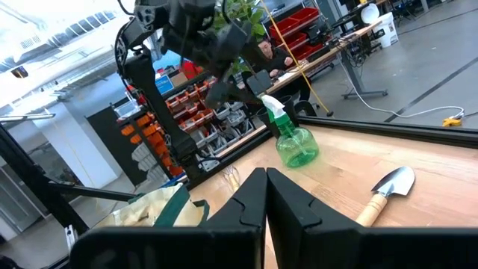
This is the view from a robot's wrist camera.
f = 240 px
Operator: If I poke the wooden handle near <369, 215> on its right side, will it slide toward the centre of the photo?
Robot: Yes.
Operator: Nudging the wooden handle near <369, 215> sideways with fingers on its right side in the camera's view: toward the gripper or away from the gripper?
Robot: Toward the gripper.
